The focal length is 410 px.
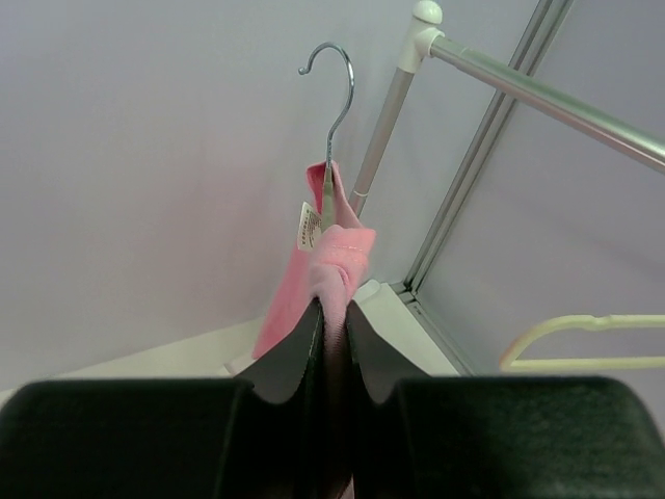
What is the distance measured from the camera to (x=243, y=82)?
0.43m

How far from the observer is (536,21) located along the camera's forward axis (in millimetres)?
569

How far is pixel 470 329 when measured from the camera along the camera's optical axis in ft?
2.68

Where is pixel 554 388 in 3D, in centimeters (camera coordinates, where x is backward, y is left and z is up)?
(-3.4, -1.8, -1.1)

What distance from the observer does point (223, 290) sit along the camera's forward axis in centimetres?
64.3

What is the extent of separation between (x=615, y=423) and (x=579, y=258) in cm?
67.0

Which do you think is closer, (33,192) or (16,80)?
(16,80)

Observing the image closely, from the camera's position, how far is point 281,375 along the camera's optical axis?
0.08m

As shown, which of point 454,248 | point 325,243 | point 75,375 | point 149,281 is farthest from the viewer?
point 454,248

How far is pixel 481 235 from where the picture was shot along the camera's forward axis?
2.464ft

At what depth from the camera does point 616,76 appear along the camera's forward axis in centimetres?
52.1

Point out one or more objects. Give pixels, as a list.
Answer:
- unheld hanger (328,198)

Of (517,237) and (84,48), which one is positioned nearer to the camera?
(84,48)

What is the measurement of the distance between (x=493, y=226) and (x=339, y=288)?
0.66m

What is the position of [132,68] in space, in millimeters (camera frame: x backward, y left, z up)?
(-368, 186, 170)

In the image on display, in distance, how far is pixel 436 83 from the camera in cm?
57.1

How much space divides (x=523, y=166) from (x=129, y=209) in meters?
0.58

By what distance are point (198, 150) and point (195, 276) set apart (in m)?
0.20
